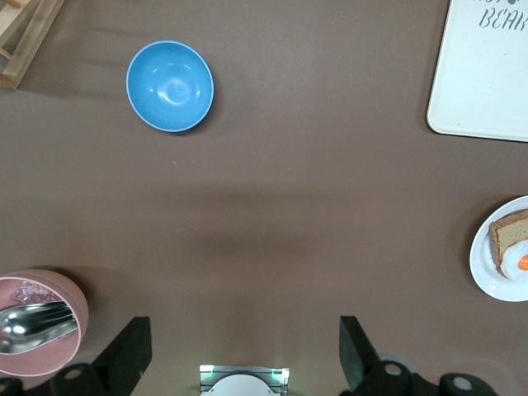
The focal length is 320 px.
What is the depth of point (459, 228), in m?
0.623
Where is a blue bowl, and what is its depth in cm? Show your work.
Location: (169, 78)
Endpoints: (169, 40), (169, 131)
Size in pixels = 131 - 40 = 91 px
True size ≈ 13.6 cm
Depth = focal length * true size / size in pixels = 320 * 13.6 / 91 = 47.8 cm
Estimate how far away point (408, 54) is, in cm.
54.0
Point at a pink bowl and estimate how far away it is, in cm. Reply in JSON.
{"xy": [43, 360], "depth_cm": 58.7}
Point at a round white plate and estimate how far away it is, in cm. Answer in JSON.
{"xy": [501, 288], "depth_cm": 64.0}
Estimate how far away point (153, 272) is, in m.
0.626
